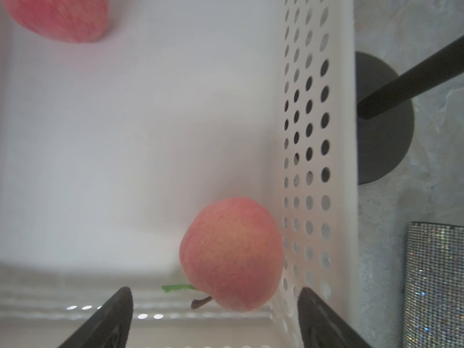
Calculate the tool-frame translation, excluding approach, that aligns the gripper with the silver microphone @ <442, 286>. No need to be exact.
Right 0.18 m / down 0.04 m.

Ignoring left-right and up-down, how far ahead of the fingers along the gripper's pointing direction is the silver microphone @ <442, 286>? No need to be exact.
Approximately 0.04 m.

